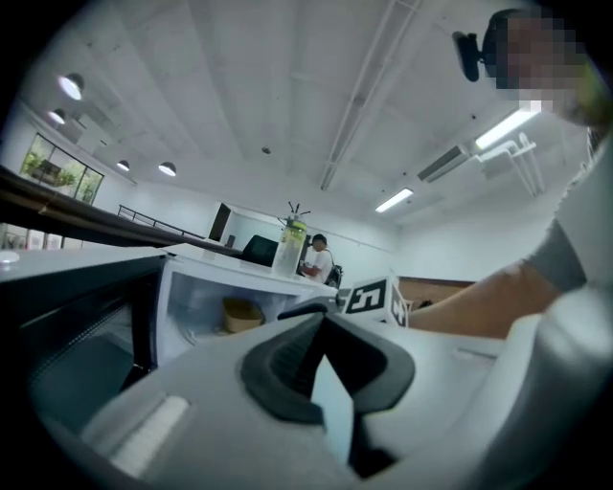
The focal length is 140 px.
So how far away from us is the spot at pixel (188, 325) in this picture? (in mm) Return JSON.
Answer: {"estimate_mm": 290}
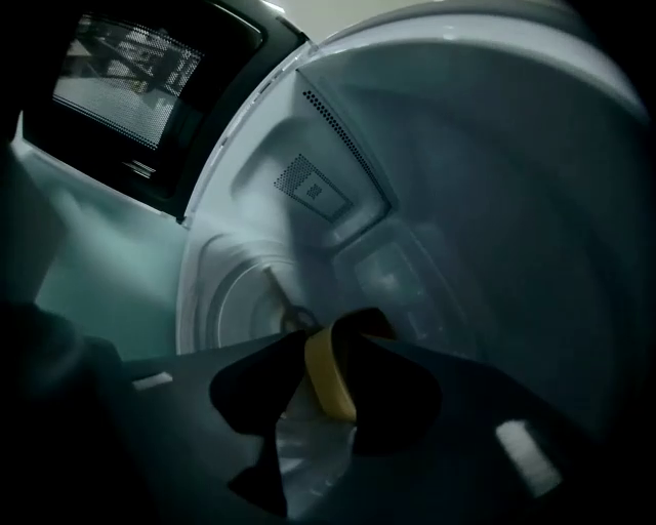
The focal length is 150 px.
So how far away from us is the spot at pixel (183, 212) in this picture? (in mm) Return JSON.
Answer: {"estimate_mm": 159}
